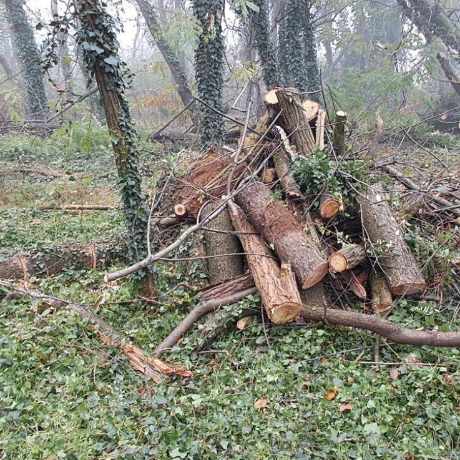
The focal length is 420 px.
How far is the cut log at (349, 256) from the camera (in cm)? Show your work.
Edge pixels: (329, 267), (365, 248)
True size ≈ 38.8 cm
Apparent size = √((365 - 329)² + (267 - 248)²) = 41 px
Depth = focal length · true size / apparent size = 420 · 38.8 / 41 = 397.5 cm
